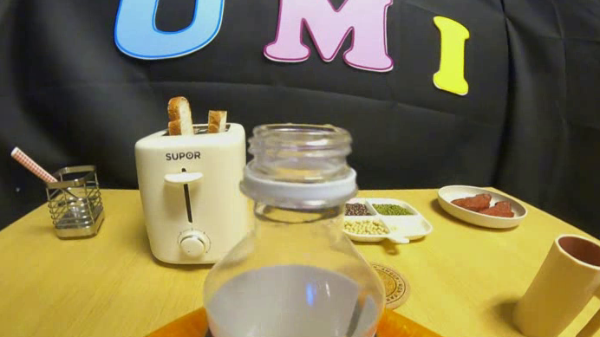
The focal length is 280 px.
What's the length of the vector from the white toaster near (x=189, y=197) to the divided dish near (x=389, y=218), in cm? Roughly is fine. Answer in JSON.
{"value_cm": 32}
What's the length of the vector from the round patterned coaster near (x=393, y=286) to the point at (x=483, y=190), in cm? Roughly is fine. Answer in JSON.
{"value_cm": 46}
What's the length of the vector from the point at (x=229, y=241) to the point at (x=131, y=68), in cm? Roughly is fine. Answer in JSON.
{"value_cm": 53}
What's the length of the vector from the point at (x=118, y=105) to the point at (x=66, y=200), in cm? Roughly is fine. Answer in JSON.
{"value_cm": 33}
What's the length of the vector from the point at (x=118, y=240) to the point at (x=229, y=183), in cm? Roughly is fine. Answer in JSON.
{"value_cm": 22}
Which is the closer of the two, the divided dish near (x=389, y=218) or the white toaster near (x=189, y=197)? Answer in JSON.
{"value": "white toaster"}
